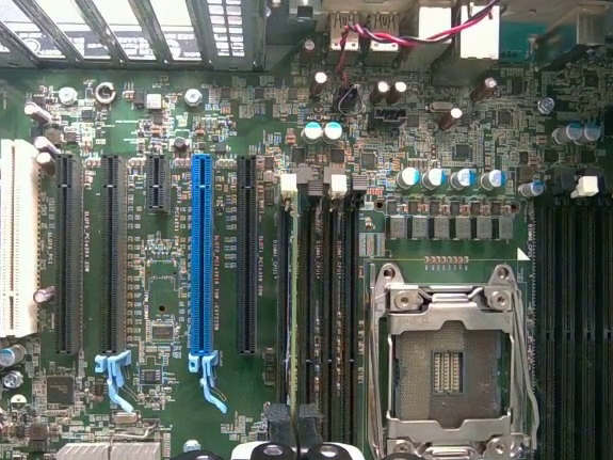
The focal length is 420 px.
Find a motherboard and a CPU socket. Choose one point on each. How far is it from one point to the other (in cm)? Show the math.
Motherboard: pixel (165, 268), depth ≈ 19.6 cm
CPU socket: pixel (448, 368), depth ≈ 19.8 cm
Difference in the image plane ≈ 14.2 cm
Depth difference = 19.8 - 19.6 = 0.2 cm
Total distance = √(difference in the image plane² + depth difference²) = √(14.2² + 0.2²) = 14.2 cm
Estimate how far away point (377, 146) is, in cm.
20.0
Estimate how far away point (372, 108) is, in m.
0.200
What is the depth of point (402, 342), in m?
0.197
